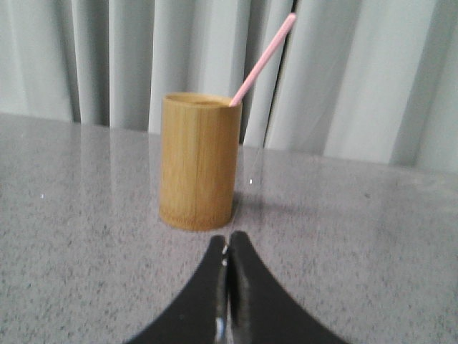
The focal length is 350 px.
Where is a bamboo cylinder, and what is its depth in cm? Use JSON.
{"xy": [201, 125], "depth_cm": 31.7}
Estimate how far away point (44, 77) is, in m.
0.724
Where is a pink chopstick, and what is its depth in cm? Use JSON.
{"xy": [287, 25], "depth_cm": 31.2}
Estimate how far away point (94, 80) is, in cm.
72.9
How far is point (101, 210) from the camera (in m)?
0.381
